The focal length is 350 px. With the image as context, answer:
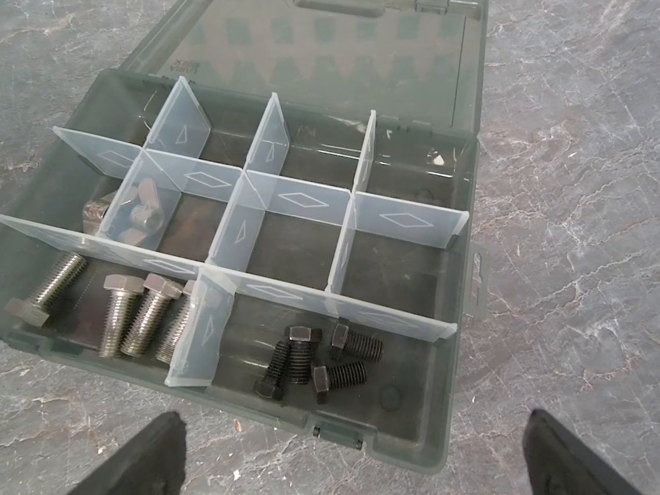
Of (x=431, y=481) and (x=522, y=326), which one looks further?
(x=522, y=326)

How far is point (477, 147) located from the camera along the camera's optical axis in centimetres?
23.2

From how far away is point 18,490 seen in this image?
0.762 ft

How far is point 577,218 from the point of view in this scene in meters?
0.259

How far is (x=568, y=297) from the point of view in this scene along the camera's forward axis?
0.239 m

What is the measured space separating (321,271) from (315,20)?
255mm

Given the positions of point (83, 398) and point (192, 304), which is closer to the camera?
point (192, 304)

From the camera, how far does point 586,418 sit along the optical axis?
21.2 cm

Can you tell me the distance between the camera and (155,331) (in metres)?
0.254

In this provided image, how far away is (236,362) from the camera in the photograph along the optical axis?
9.56 inches

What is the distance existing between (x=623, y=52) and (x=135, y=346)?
478 millimetres

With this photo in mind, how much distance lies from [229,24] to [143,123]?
0.134 metres

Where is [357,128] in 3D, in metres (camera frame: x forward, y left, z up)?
(0.262, -0.022, 0.084)

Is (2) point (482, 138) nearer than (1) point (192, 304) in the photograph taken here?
No

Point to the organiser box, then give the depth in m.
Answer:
[411,396], 0.224 m

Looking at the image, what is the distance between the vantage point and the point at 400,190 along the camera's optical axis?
27.9 centimetres

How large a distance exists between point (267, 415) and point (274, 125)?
181mm

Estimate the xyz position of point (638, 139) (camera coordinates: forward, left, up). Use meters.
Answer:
(0.278, -0.263, 0.086)
